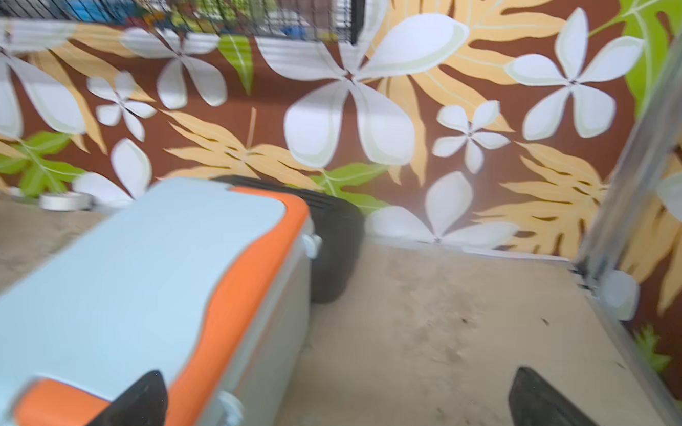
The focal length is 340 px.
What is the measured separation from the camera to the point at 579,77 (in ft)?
1.37

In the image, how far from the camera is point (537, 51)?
0.41m

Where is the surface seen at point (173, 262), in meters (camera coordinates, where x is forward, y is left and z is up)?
(0.231, 0.112, -0.030)

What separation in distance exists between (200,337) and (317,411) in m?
0.18

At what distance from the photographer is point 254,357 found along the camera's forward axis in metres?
0.21

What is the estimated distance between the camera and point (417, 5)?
397 mm

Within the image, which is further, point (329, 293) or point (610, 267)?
point (610, 267)

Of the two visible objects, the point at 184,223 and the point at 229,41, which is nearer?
the point at 184,223

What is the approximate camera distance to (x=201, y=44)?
0.45m

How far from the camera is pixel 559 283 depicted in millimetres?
473

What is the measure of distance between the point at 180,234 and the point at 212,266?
4.5 centimetres

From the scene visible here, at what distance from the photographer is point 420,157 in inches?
19.37

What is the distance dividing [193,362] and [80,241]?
140 millimetres

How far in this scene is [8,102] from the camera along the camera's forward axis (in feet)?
1.70

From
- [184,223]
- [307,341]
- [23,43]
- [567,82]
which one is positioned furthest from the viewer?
[23,43]

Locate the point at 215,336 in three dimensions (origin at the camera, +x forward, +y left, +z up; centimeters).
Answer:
(18.8, 6.8, -6.1)

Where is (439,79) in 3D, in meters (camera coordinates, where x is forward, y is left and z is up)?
(0.437, -0.126, 0.161)

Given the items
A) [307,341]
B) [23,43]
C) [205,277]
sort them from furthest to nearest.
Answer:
[23,43] > [307,341] > [205,277]

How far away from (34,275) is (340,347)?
0.27 metres

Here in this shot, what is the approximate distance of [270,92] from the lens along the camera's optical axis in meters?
0.47

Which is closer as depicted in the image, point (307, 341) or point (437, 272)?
point (307, 341)

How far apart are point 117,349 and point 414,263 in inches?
14.96

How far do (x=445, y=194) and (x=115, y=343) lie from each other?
44.1 cm
